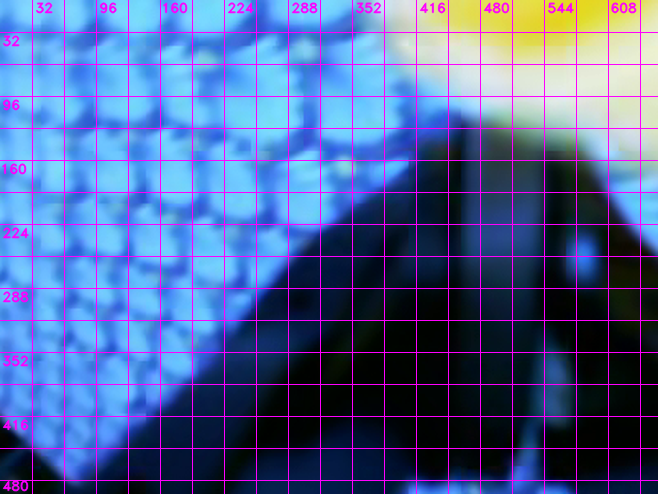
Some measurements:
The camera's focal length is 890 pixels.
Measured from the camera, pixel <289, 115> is 0.194 m away.
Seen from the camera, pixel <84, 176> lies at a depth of 0.285 m.
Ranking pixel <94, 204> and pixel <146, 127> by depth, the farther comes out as pixel <94, 204>.
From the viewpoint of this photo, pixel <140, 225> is 0.276 m away.
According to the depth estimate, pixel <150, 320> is 0.314 m from the camera.
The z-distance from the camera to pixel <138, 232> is 0.279 m.
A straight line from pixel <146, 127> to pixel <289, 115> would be 0.059 m long.
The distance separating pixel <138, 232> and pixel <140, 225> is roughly 0.004 m.
